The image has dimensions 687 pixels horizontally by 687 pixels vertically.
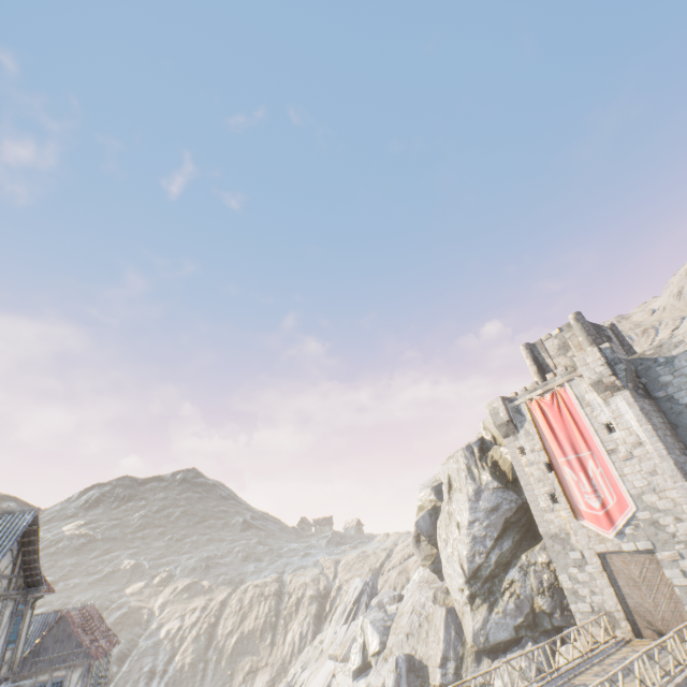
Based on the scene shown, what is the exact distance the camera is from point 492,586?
25734 millimetres

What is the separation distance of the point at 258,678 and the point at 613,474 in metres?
47.4

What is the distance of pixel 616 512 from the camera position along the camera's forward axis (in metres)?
19.7

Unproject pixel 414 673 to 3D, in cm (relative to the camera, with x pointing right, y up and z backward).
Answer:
(584, -2701, -2811)

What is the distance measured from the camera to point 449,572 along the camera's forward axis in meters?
29.8

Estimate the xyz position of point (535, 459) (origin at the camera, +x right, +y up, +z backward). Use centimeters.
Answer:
(1348, -820, -2417)

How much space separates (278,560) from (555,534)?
72846 millimetres

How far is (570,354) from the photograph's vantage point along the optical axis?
2808 cm

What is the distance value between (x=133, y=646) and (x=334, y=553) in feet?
133

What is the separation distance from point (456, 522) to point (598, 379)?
655 inches

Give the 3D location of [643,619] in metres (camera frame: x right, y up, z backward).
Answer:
(15.97, -14.71, -18.28)

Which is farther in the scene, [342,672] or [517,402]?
[342,672]

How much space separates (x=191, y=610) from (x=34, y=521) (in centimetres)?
5607

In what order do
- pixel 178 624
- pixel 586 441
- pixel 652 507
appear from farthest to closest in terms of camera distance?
pixel 178 624 → pixel 586 441 → pixel 652 507

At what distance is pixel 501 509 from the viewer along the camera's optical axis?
1051 inches

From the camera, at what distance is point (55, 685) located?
70.3 ft

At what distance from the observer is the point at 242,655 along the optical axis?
45719mm

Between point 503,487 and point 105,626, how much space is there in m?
33.8

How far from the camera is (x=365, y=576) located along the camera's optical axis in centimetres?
5725

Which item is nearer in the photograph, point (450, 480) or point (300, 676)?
point (450, 480)

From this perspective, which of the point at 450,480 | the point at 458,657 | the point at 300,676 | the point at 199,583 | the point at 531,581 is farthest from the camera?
the point at 199,583

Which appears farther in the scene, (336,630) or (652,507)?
(336,630)

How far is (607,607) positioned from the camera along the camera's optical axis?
64.1 feet
